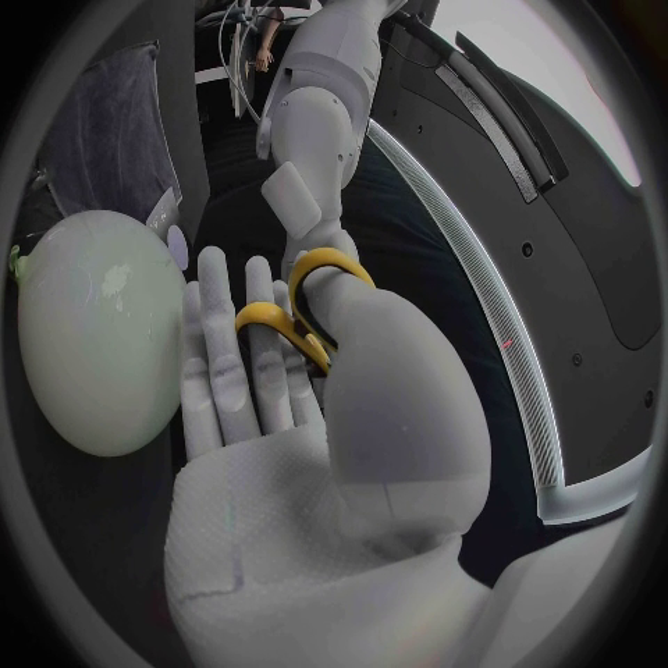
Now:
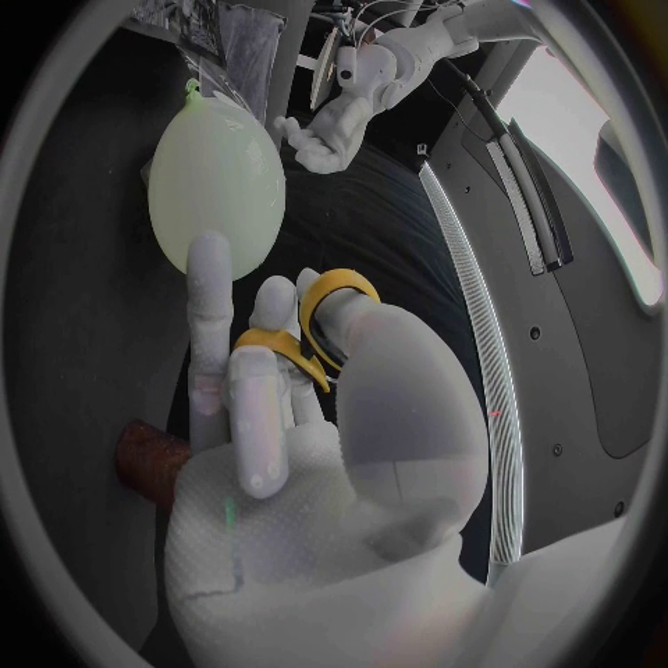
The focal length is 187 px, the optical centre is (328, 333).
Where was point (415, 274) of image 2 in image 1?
[391, 239]
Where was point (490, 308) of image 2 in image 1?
[477, 244]
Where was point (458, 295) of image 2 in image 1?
[440, 240]
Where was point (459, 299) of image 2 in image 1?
[442, 243]
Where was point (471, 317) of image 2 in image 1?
[458, 258]
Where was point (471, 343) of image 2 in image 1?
[465, 283]
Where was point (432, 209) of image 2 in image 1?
[390, 163]
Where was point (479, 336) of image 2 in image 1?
[472, 274]
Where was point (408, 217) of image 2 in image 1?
[368, 182]
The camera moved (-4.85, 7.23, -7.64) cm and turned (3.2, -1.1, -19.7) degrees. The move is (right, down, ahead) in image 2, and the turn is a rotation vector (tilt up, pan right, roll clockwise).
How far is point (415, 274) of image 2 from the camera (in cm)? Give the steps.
Match in image 1: (391, 239)
Lens distortion: too large to triangulate
Estimated depth ≈ 122.0 cm
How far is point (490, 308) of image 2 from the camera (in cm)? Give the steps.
Match in image 1: (477, 244)
Lens distortion: too large to triangulate
Estimated depth ≈ 112.6 cm
